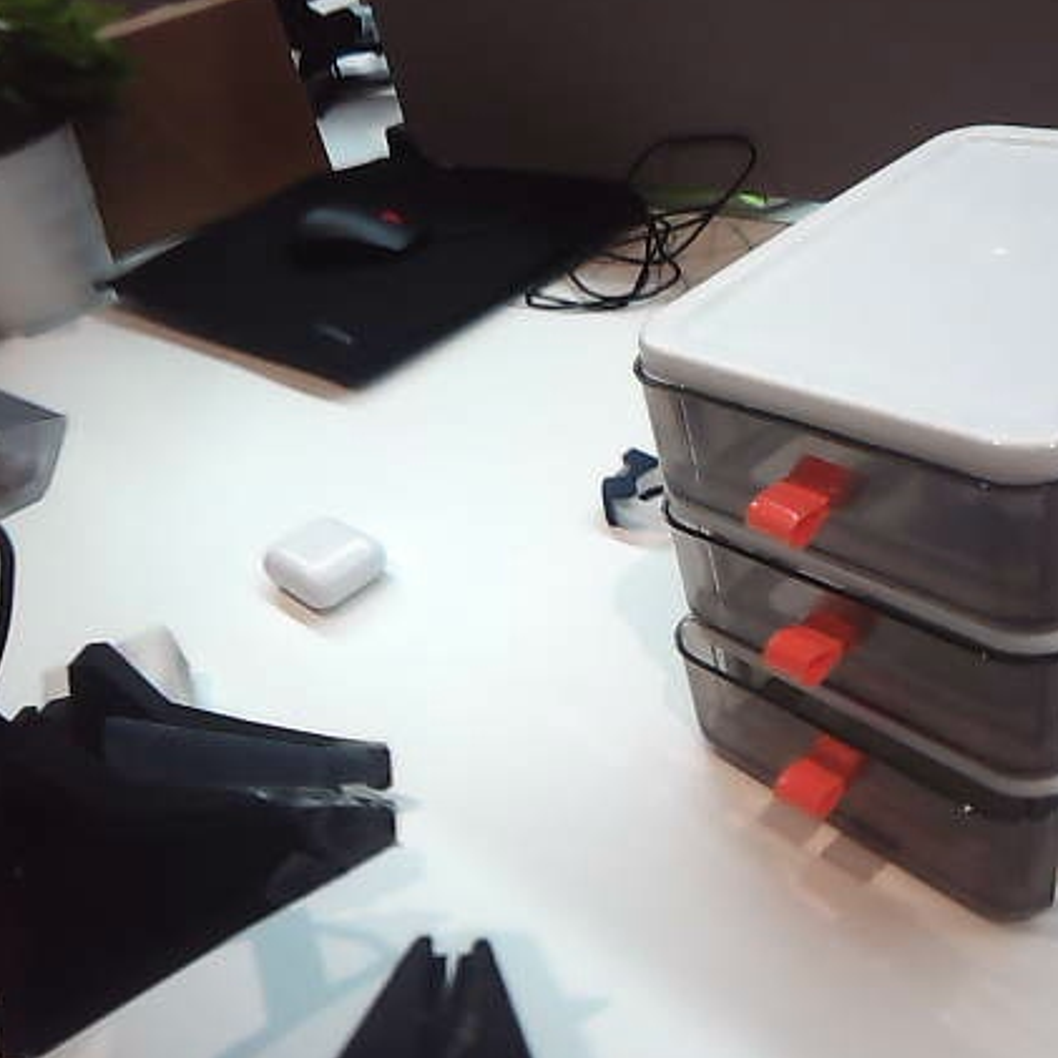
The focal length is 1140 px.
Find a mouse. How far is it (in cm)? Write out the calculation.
Location: (338, 232)
Edges: (295, 233), (423, 233)
Apparent size = 423 - 295 = 128 px
Real size ~ 9.7 cm
Distance from the camera = focal length * real size / apparent size = 1140 * 9.7 / 128 = 86.4 cm
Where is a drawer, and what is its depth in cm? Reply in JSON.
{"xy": [996, 707], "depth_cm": 28.9}
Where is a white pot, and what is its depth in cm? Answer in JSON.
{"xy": [3, 229], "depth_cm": 88.4}
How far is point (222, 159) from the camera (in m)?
1.034
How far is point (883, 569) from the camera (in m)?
0.290
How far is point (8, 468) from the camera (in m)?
0.225
